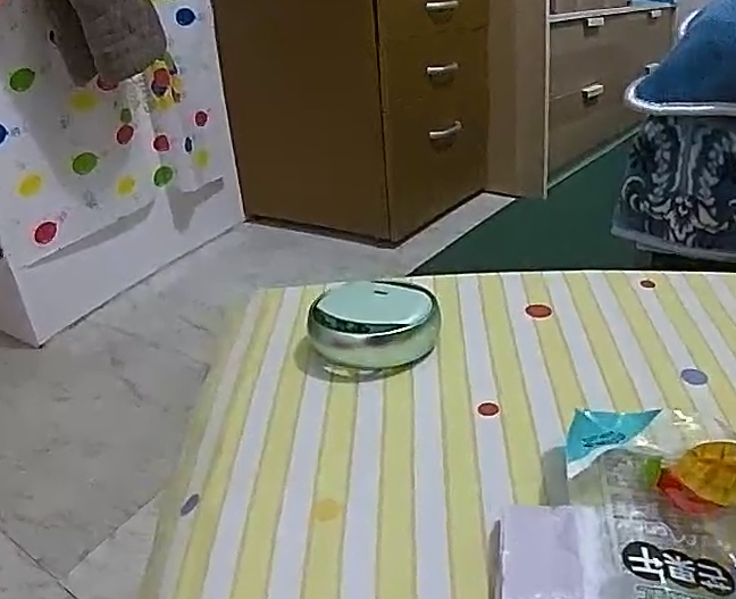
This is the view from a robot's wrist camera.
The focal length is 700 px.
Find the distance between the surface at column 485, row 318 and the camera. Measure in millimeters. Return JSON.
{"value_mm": 387}
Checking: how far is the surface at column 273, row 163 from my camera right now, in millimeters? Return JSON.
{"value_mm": 1582}
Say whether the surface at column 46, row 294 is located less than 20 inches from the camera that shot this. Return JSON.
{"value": false}
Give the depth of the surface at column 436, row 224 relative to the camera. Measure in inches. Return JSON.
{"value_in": 62.1}
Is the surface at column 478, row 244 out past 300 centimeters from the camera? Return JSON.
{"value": false}
